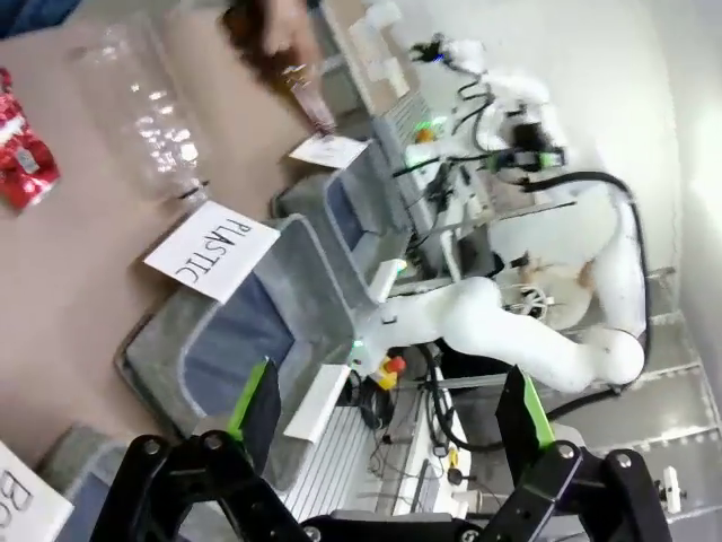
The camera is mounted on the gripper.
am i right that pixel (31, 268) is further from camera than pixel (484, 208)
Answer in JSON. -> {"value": false}
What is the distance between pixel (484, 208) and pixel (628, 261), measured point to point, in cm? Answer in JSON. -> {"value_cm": 195.9}
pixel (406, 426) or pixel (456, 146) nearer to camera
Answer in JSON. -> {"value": "pixel (406, 426)"}
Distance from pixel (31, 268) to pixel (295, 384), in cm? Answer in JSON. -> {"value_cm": 38.5}
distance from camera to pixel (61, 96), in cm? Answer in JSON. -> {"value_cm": 31.6}
